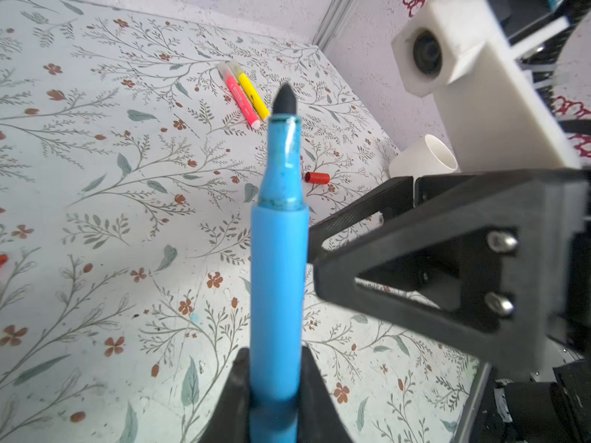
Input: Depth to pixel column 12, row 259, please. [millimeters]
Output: 174 mm
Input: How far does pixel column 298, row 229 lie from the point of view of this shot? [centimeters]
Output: 6.2 cm
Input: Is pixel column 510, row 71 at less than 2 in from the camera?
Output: no
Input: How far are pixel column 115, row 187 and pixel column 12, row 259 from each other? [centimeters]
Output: 9.4 cm
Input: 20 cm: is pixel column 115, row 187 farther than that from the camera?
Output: yes
